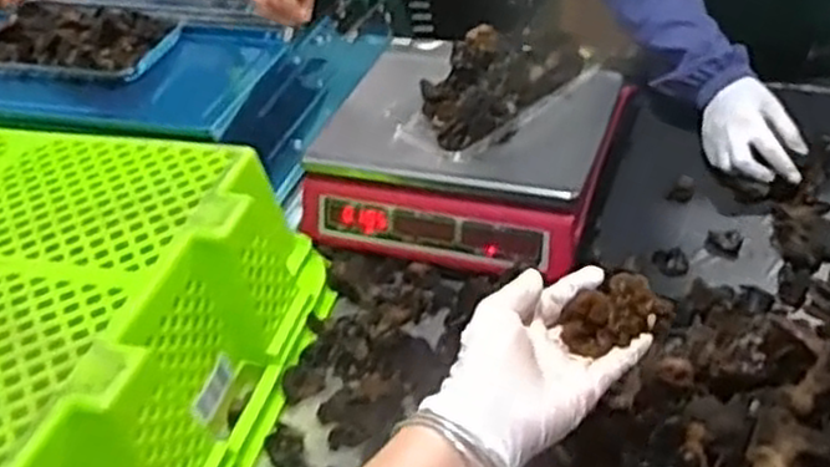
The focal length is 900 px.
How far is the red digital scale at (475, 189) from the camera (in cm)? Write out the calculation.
Edge pixels: (312, 140), (599, 183)
Physical size ≈ 31.2 cm
Apparent size = √((599 − 312)² + (183 − 140)²) = 290 px
Depth = focal length × physical size ÷ apparent size = 900 × 31.2 ÷ 290 = 96.8 cm
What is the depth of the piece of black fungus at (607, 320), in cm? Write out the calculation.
Edge pixels: (562, 340), (654, 292)
Physical size ≈ 6.0 cm
Apparent size = √((654 − 562)² + (340 − 292)²) = 104 px
Depth = focal length × physical size ÷ apparent size = 900 × 6.0 ÷ 104 = 51.9 cm
